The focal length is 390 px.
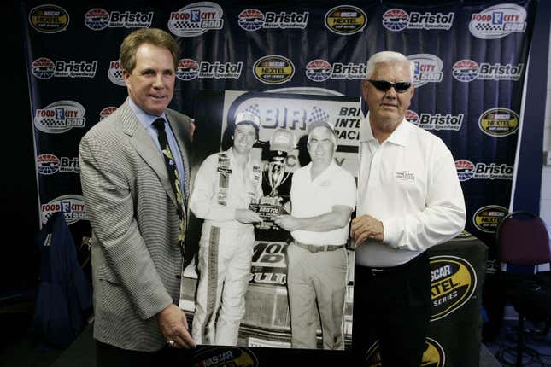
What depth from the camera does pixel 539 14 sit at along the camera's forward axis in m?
3.52

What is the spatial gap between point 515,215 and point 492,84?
3.99 feet

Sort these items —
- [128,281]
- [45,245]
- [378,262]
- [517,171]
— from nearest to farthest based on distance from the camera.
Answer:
[128,281] → [378,262] → [45,245] → [517,171]

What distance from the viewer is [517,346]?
2.95 metres

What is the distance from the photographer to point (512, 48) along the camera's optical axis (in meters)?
3.48

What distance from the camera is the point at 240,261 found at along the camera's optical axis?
1.49m

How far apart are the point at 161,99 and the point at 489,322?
3310 mm

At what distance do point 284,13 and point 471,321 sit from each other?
2.92 meters

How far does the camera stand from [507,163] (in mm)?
3562

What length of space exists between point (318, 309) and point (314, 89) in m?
2.51

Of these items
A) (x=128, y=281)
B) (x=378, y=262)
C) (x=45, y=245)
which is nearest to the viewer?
(x=128, y=281)

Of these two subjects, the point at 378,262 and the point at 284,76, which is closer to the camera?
the point at 378,262

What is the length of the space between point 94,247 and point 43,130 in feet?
9.28

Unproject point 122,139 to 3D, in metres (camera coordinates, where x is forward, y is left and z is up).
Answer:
(1.35, 0.53, 0.15)

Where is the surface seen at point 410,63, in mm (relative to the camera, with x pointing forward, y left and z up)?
(1633, -571, 508)

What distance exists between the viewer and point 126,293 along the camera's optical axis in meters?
1.40

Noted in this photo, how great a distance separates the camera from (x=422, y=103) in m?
3.57

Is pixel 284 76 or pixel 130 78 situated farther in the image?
pixel 284 76

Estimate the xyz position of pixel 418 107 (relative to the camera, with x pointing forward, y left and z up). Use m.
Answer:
(3.57, -1.32, 0.70)

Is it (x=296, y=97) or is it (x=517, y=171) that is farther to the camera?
(x=517, y=171)

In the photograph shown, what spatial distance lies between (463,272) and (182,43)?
300 centimetres

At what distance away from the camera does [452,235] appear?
1671 mm

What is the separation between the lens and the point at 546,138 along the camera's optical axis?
365 centimetres
